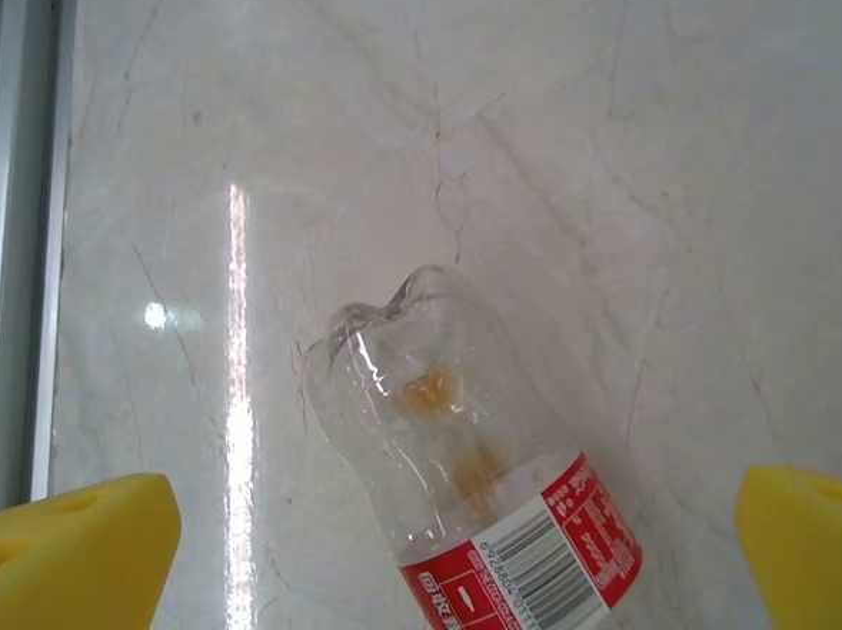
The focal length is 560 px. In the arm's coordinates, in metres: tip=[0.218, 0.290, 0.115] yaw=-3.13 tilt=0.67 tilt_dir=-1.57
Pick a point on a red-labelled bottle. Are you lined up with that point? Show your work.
Red-labelled bottle: pixel (475, 487)
Spot straight below the gripper: (451, 466)
Error right in the image ≈ 0.006 m
Error up in the image ≈ -0.005 m
Image right, in the arm's axes = (cos(yaw), sin(yaw)) = (cos(-3.13), sin(-3.13)) = (-1.000, -0.012)
Image up, in the arm's axes = (-sin(yaw), cos(yaw)) = (0.012, -1.000)
Move = error right × image right + error up × image up = 0.006 × (-1.000, -0.012) + (-0.005) × (0.012, -1.000) = (-0.006, 0.005) m
Goal = tip + move = (0.218, 0.290) + (-0.006, 0.005) = (0.212, 0.295) m
Distance to move = √((-0.006)² + 0.005²) = 0.008 m
Lined up (within 0.02 m)? 0.008 < 0.02, so yes
